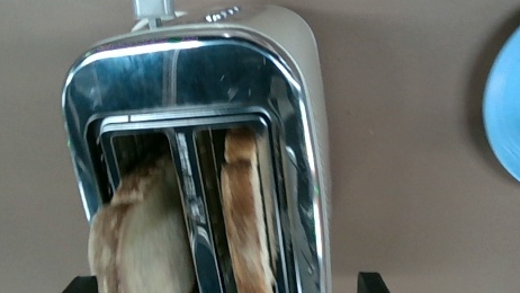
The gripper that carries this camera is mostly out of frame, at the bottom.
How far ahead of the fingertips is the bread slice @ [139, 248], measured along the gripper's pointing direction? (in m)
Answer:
0.087 meters forward.
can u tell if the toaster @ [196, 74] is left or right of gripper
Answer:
My answer: left.
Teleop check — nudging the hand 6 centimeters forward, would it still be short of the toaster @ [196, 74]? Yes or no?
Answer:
yes
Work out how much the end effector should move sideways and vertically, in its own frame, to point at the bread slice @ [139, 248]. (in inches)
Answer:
It's 2.3 inches to the left and 0.8 inches down.
